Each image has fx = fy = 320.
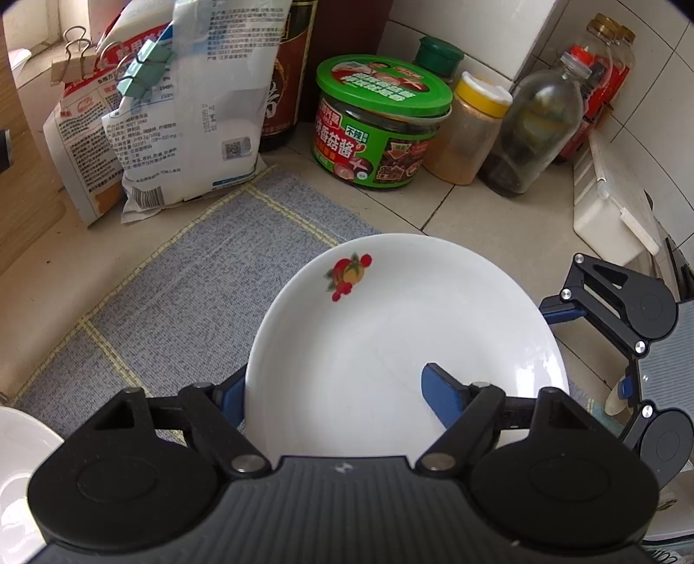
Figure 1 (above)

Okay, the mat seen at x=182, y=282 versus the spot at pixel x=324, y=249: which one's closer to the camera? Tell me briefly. Going with the mat seen at x=182, y=282.
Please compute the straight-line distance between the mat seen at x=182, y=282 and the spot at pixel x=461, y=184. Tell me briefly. I get 24.4cm.
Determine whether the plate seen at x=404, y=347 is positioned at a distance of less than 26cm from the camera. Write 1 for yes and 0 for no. 1
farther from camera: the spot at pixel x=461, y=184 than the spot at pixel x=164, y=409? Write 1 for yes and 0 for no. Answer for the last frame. 1
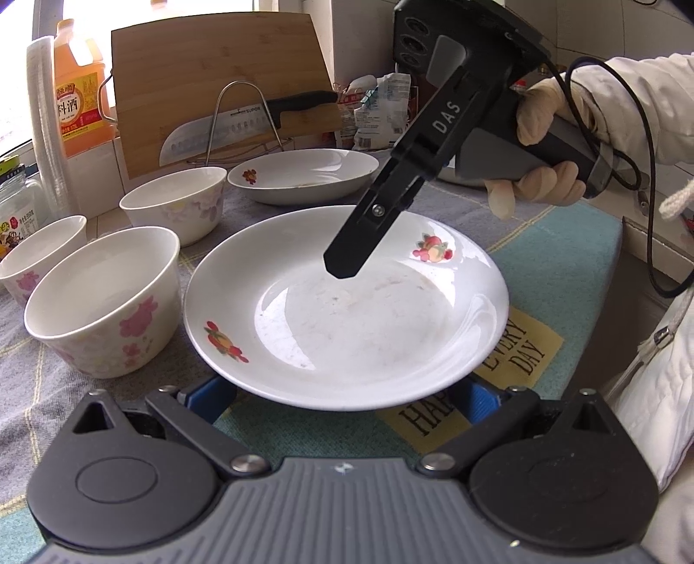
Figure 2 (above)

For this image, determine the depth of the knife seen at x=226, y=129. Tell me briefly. About 38.6cm.
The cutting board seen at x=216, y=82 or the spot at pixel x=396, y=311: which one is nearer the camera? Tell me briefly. The spot at pixel x=396, y=311 sits closer.
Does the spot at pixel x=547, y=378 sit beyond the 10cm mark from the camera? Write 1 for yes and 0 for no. 1
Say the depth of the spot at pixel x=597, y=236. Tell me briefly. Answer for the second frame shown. That's 28.7cm.
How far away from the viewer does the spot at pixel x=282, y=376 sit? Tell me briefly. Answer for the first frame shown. About 13.6cm.
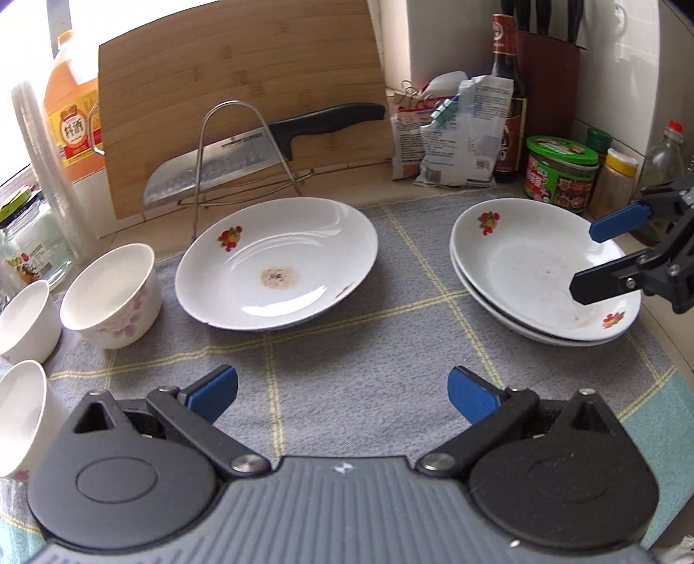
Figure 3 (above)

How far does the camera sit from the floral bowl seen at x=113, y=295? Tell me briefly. 26.7cm, roughly.
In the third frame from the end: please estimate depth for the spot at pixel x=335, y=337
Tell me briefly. Depth: 16.1cm.
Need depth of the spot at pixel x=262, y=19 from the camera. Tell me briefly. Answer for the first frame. About 13.0cm.
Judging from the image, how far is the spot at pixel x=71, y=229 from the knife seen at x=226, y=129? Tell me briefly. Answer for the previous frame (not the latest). About 24.9cm.
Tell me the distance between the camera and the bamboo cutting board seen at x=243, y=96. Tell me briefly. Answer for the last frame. That's 30.2cm.
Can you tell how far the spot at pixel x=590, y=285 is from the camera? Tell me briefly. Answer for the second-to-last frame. It's roughly 21.2cm from the lens.
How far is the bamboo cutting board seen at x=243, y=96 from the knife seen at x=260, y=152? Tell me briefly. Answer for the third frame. Just about 7.3cm.
